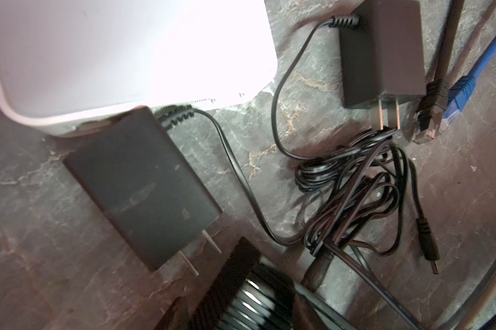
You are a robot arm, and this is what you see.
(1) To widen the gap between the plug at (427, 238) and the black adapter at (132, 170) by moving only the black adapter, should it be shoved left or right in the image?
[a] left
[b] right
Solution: a
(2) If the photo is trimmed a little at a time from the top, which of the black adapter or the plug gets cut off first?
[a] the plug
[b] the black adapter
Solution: b
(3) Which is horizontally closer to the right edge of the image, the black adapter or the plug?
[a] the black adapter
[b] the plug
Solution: b
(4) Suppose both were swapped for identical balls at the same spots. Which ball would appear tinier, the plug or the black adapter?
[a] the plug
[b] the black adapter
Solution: a
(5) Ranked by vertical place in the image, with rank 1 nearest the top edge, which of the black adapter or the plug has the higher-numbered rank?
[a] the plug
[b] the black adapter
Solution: a
